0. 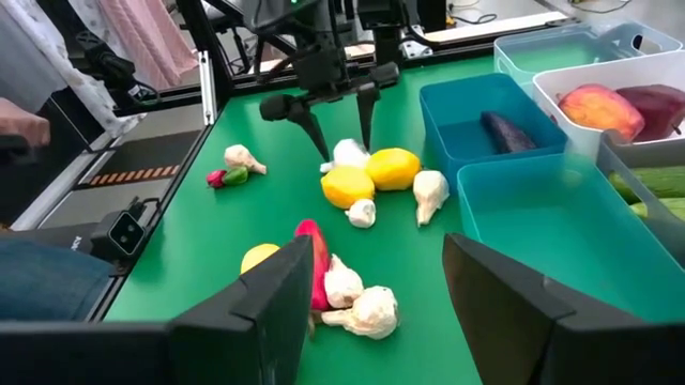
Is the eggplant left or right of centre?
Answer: Right
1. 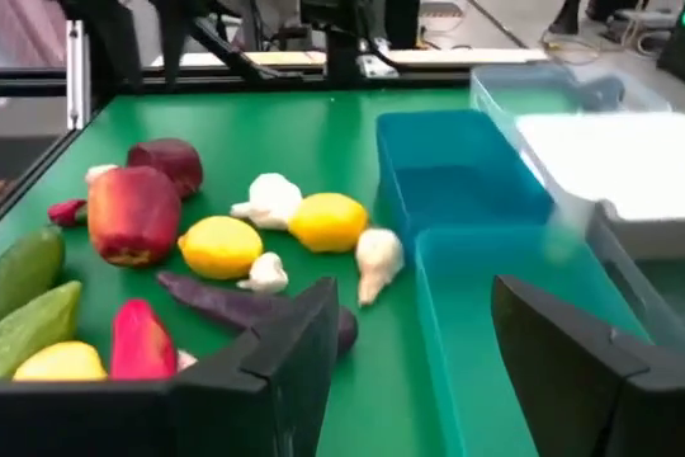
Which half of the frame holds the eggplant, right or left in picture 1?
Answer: Left
